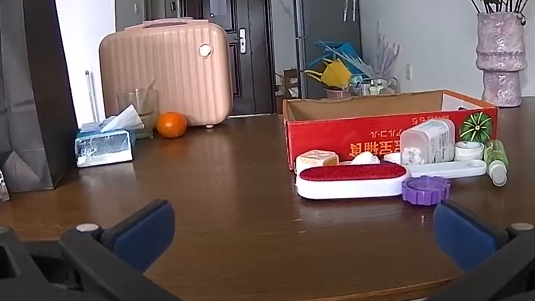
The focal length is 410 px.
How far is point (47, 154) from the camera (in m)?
0.495
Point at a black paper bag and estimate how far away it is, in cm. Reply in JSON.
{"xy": [17, 77], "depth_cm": 47.4}
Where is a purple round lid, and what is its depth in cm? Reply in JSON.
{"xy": [425, 190], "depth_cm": 40.9}
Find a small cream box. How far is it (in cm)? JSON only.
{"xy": [317, 160], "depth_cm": 51.3}
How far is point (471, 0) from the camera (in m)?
1.479
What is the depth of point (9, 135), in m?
0.479
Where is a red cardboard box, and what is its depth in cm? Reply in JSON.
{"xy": [336, 127], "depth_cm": 56.8}
